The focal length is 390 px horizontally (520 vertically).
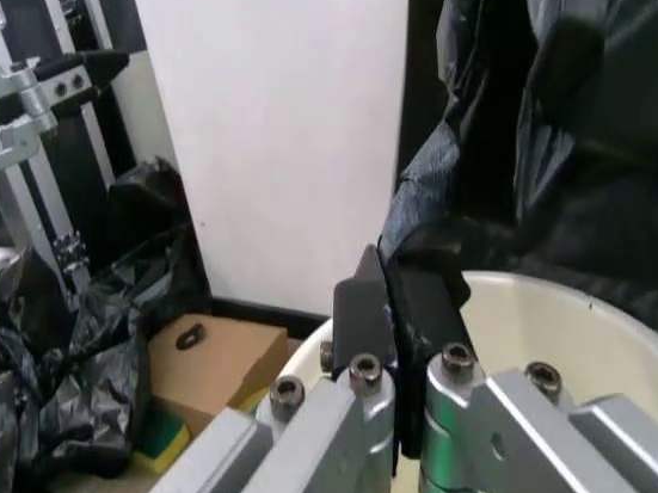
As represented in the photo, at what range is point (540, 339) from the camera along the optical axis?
0.961 ft

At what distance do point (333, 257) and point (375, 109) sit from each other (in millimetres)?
220

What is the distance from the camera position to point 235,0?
650 mm

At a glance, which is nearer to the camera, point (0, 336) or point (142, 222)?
point (0, 336)

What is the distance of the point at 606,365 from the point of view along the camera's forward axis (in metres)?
0.256

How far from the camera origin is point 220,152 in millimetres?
778

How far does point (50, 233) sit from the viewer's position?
42.00 inches

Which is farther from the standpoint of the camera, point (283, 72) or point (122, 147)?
point (122, 147)

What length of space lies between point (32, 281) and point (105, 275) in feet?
0.594

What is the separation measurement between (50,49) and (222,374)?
0.847m

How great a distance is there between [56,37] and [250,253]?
28.71 inches

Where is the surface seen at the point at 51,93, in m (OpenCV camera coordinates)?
(-0.154, -0.064, 0.222)

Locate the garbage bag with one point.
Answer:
[585, 174]

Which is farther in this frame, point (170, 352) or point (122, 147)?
point (122, 147)

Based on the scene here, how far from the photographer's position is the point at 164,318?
83.7cm

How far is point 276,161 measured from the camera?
710 millimetres

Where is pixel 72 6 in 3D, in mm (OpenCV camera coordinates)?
(-863, -604, 1347)

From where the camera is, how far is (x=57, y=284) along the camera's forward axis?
3.404 feet
